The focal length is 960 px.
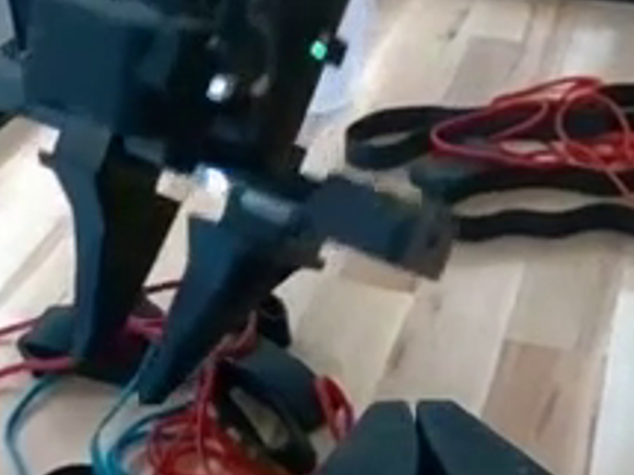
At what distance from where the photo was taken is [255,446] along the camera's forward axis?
35.1cm

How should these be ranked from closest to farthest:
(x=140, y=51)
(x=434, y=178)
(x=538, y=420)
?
(x=140, y=51)
(x=538, y=420)
(x=434, y=178)

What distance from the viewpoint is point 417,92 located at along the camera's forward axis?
1.954 ft

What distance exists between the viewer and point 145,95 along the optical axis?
0.882 feet

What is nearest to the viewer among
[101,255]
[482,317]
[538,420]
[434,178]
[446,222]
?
[446,222]

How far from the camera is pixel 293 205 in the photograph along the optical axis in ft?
0.95

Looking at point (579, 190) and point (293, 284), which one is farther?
point (579, 190)

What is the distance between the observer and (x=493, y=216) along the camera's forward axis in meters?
0.46

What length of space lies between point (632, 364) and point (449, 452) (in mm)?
326

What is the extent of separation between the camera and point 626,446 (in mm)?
354

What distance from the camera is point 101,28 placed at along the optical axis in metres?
0.27

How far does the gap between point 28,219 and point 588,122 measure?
0.31 metres

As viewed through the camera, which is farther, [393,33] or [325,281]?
[393,33]

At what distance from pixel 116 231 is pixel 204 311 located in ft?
0.15

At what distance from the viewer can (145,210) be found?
34.5cm

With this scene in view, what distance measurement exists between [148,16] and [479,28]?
0.45 m

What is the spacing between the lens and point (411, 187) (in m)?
0.50

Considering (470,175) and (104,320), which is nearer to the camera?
(104,320)

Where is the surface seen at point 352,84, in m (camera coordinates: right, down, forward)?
(0.022, -0.095, 0.600)

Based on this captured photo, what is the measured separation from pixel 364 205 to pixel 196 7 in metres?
0.07

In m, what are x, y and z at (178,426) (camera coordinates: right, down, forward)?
(-0.053, 0.073, 0.366)

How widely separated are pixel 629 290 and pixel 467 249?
7.8cm

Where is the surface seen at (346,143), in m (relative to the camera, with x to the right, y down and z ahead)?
(0.016, -0.052, 0.533)
